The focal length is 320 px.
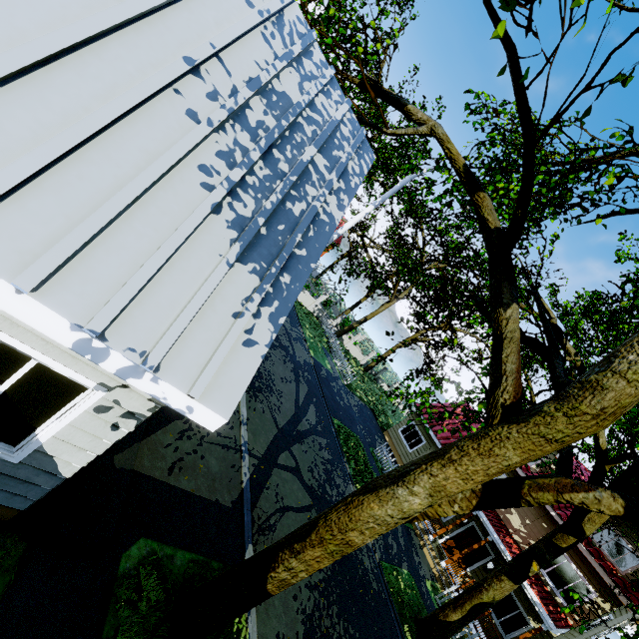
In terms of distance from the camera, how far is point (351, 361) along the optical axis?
32.2 meters

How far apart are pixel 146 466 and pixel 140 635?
239cm

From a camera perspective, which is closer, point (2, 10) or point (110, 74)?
point (2, 10)

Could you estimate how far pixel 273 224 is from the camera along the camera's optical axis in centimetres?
367

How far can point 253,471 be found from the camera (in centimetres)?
872

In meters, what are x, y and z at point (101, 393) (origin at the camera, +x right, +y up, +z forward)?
(-2.15, -0.73, 3.15)

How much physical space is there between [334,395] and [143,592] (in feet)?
52.3

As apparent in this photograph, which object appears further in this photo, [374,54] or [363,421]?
[363,421]

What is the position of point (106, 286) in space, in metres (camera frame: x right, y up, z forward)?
(-1.61, 0.25, 2.41)

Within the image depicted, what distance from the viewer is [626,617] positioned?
15.3 meters

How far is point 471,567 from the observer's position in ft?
53.4

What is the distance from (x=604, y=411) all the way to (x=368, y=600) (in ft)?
32.6

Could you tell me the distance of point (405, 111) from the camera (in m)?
6.46

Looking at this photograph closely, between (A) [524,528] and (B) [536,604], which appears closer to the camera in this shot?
(B) [536,604]

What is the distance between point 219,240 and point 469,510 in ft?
13.7

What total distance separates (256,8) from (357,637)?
12.6 meters

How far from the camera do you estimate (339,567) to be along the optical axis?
9336mm

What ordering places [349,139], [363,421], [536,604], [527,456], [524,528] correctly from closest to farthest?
[527,456], [349,139], [536,604], [524,528], [363,421]

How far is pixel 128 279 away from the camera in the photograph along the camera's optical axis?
2.52 metres

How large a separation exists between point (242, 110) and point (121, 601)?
6.41 meters

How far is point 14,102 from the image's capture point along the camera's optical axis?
2096 mm

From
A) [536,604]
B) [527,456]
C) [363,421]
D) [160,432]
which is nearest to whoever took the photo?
[527,456]

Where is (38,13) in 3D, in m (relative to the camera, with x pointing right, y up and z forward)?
(-1.95, 2.13, 2.22)
